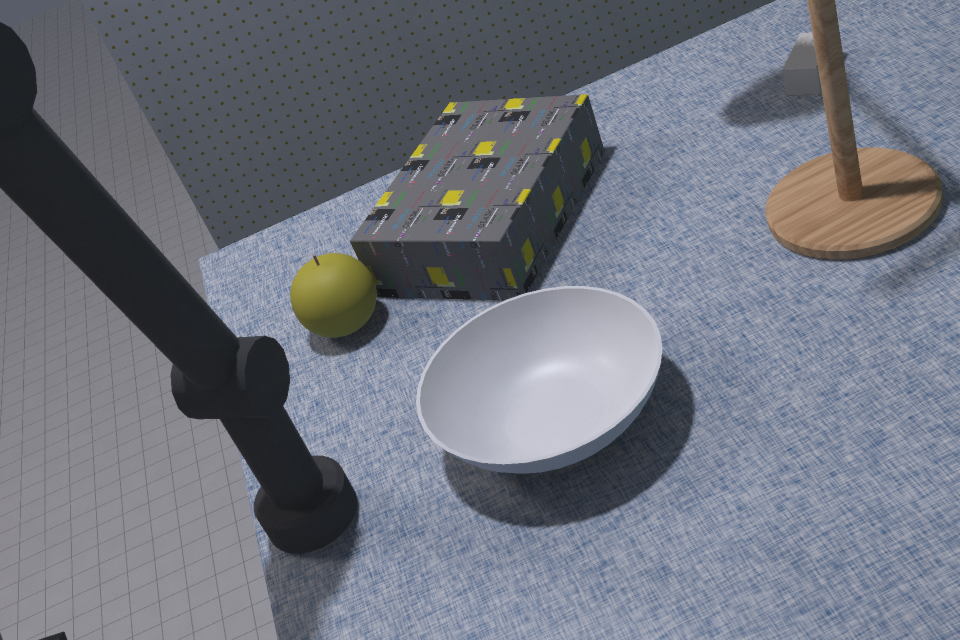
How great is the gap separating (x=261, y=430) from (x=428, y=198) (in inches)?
12.97

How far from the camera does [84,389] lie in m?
2.89

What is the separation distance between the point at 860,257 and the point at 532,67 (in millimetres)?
706

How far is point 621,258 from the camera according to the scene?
1043 millimetres

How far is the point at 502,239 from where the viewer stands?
1.00 m

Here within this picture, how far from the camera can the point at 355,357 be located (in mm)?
1054

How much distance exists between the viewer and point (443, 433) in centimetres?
89.3

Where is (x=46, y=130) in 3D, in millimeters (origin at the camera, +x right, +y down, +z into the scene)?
(-232, -101, 654)

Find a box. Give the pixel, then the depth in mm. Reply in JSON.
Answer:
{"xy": [802, 68], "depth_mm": 1129}

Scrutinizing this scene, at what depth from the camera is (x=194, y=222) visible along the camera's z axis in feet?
10.99

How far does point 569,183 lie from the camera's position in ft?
3.65

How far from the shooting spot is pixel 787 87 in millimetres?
1149

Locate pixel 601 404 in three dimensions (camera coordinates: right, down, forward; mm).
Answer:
(90, 63, 908)

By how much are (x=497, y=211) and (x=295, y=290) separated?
0.19 metres

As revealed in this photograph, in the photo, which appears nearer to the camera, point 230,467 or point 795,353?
point 795,353

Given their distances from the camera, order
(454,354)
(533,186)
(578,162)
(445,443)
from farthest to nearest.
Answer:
(578,162)
(533,186)
(454,354)
(445,443)

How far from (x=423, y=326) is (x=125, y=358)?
2042 millimetres

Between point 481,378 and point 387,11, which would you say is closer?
point 481,378
